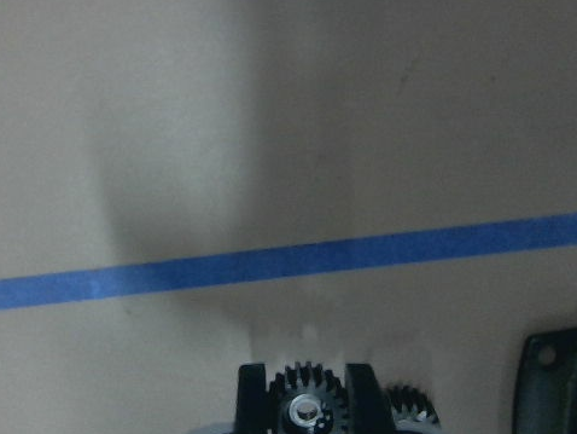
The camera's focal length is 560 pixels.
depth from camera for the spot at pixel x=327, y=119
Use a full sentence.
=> From the viewpoint of this photo, the spot at pixel x=327, y=119 is 16.0 centimeters away.
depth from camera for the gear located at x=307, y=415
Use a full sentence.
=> From the viewpoint of this photo, the gear located at x=307, y=415 is 15.0 centimeters away.
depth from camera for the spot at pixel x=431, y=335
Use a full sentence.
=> From the viewpoint of this photo, the spot at pixel x=431, y=335 is 17.8 centimeters away.
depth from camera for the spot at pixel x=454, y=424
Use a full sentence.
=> From the viewpoint of this photo, the spot at pixel x=454, y=424 is 18.6 centimeters away.
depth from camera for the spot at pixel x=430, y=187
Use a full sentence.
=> From the viewpoint of this photo, the spot at pixel x=430, y=187 is 16.5 centimeters away.
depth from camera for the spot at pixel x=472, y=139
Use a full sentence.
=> From the viewpoint of this photo, the spot at pixel x=472, y=139 is 16.2 centimeters away.
